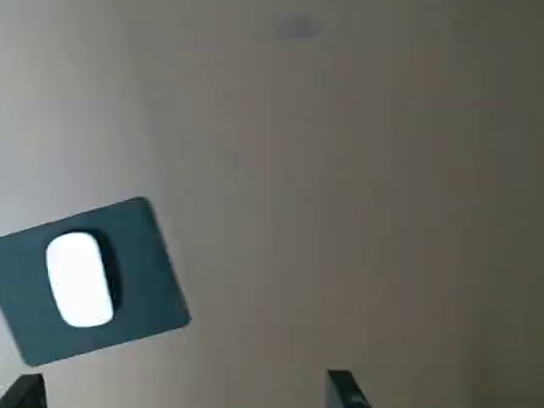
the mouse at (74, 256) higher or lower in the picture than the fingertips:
Higher.
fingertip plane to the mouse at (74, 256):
36 cm.
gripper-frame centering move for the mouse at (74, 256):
15 cm to the left, 4 cm down.
